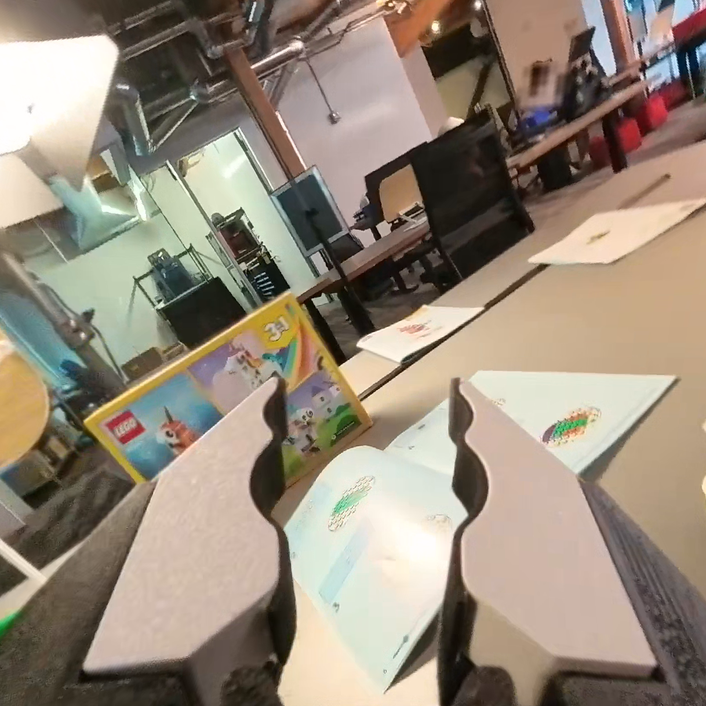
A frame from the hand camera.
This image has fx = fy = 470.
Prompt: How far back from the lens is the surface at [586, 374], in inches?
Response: 12.9 inches

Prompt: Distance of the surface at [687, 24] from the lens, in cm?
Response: 406.1 centimeters

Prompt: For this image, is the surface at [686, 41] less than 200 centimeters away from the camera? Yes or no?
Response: no

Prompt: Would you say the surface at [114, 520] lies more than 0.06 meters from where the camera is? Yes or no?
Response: yes

